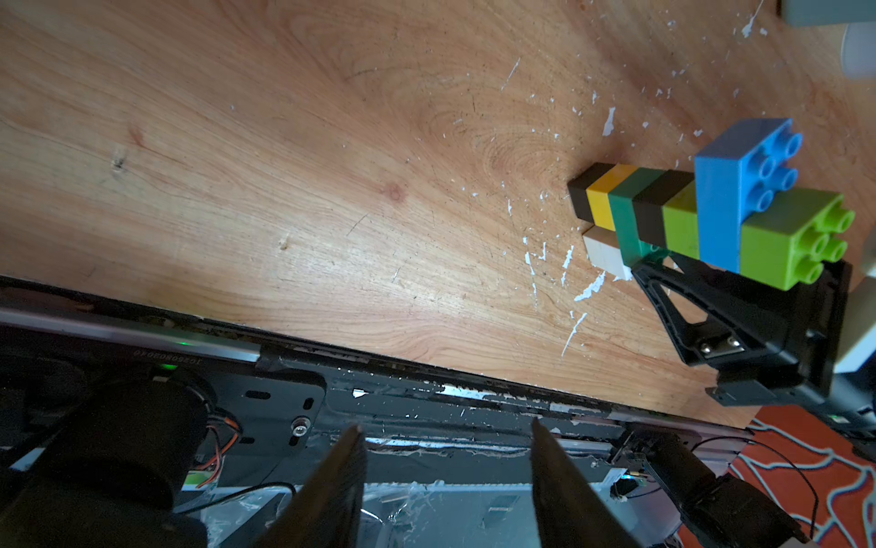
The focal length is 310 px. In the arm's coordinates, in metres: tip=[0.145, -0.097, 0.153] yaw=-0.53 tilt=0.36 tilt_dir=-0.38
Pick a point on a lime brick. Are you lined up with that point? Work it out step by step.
Lime brick: pixel (789, 236)
Going straight down, the gripper lands at: (373, 261)
Error right in the picture ≈ 0.159 m
Error up in the picture ≈ 0.042 m
Picture right, in the arm's axes = (cos(yaw), sin(yaw)) = (cos(-0.53), sin(-0.53)) = (0.863, -0.506)
Picture up, in the arm's axes = (-sin(yaw), cos(yaw)) = (0.506, 0.863)
Move = error right · picture right + error up · picture up = 0.159 · (0.863, -0.506) + 0.042 · (0.506, 0.863) = (0.158, -0.044) m
Goal = tip + move = (0.145, -0.097) + (0.158, -0.044) = (0.303, -0.141) m
Length of the move = √(0.158² + (-0.044)²) = 0.164 m
Lined up (within 0.02 m)? 0.164 ≥ 0.02, so no
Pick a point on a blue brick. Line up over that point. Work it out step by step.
Blue brick: pixel (743, 170)
Going straight down, the gripper lands at: (373, 261)
Error right in the picture ≈ 0.150 m
Error up in the picture ≈ 0.066 m
Picture right, in the arm's axes = (cos(yaw), sin(yaw)) = (cos(-0.53), sin(-0.53)) = (0.863, -0.506)
Picture up, in the arm's axes = (-sin(yaw), cos(yaw)) = (0.506, 0.863)
Move = error right · picture right + error up · picture up = 0.150 · (0.863, -0.506) + 0.066 · (0.506, 0.863) = (0.163, -0.019) m
Goal = tip + move = (0.145, -0.097) + (0.163, -0.019) = (0.308, -0.116) m
Length of the move = √(0.163² + (-0.019)²) = 0.164 m
Lined up before moving (within 0.02 m)? 0.164 ≥ 0.02, so no
